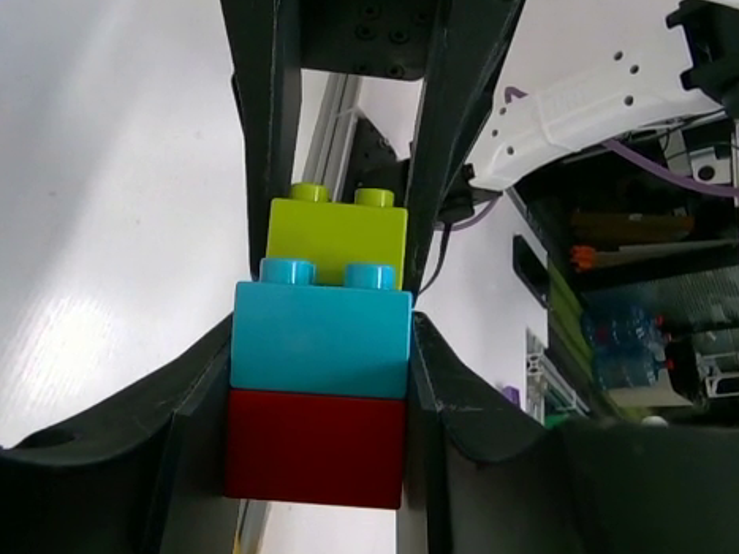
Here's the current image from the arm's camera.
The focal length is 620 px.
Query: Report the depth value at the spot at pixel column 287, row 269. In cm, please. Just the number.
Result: 12.0
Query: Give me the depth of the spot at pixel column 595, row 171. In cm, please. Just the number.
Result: 415.3
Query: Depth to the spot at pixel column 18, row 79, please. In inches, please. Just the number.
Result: 14.2
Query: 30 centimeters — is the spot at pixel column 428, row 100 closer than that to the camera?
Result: Yes.
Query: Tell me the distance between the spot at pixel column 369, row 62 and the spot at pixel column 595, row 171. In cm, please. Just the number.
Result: 427.8
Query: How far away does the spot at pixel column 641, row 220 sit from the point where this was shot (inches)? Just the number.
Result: 164.0
